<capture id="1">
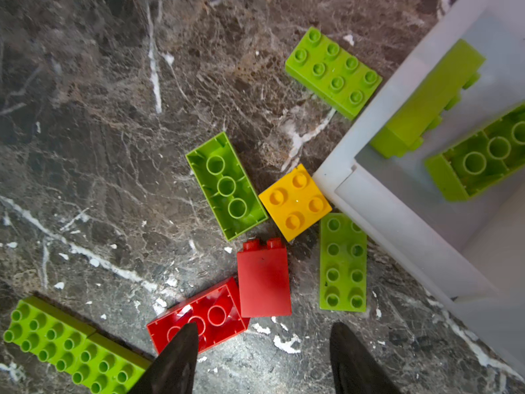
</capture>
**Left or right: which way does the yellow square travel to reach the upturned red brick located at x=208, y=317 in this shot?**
left

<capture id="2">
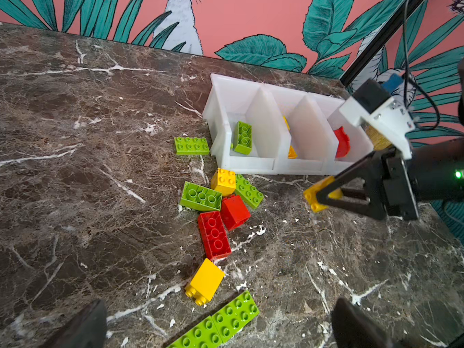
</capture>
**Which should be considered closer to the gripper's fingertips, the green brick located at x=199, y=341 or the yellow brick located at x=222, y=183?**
green brick

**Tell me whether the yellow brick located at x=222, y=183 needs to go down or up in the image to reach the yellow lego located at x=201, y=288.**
down

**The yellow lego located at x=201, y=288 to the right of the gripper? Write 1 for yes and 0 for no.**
0

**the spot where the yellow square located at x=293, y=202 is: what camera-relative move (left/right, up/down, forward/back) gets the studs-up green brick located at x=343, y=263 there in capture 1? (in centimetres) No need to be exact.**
4 to the left, 4 up and 3 back

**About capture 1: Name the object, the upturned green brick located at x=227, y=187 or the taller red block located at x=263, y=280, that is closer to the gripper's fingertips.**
taller red block

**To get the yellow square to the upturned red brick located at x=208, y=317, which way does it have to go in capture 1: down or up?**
down

